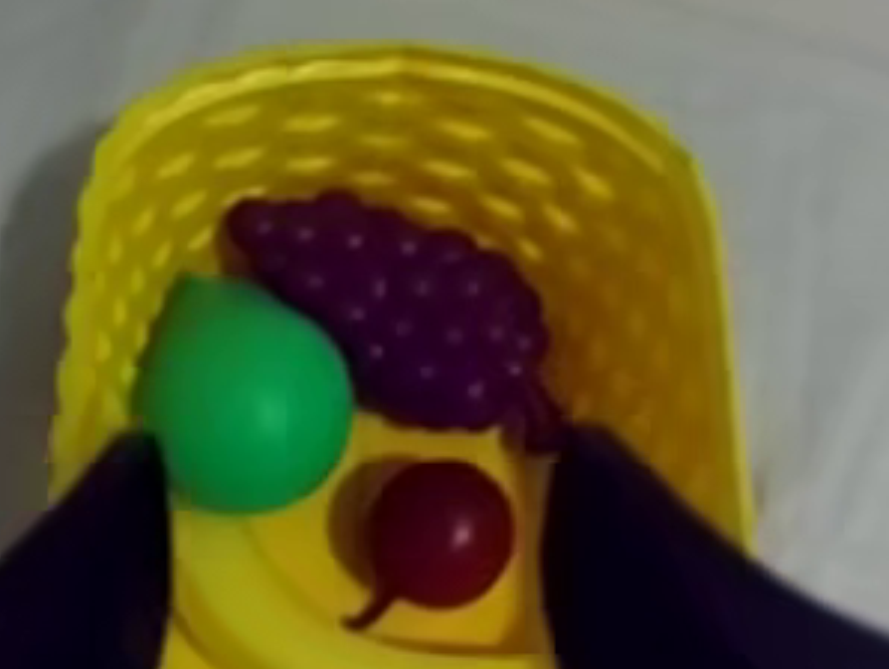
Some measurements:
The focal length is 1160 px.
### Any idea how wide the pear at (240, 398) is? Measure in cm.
6.9 cm

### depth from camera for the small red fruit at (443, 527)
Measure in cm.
36.5 cm

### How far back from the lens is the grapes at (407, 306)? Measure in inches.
15.5 in

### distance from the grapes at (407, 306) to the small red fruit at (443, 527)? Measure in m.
0.076 m

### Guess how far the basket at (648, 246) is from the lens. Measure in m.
0.378 m

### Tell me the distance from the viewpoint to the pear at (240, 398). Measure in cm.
35.0 cm

